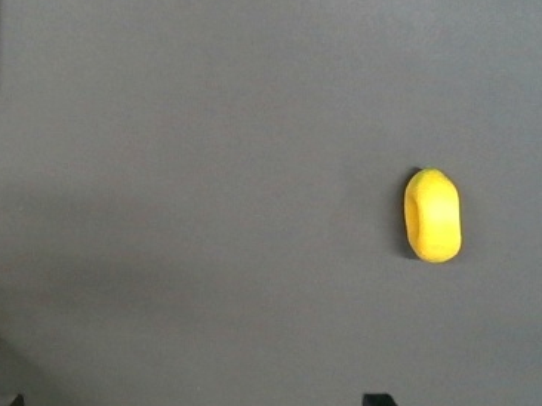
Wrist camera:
**Question:** Next: overall length of the yellow lemon at (431,197). Reply in plain English.
**Answer:** I'd say 82 mm.

**Question:** Check whether the width of the yellow lemon at (431,197) is under 20 mm. Reply YES or NO.
**Answer:** NO.

